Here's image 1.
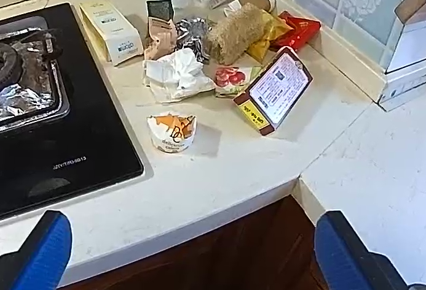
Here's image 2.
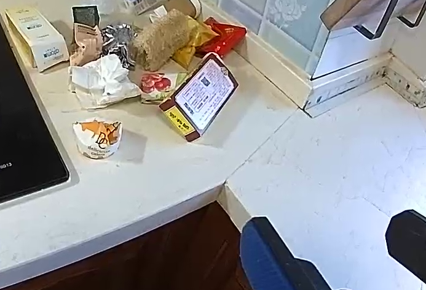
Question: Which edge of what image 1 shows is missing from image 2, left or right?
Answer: Left.

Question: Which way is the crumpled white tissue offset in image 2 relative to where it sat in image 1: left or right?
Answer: Left.

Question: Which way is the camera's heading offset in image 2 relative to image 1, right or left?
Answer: Right.

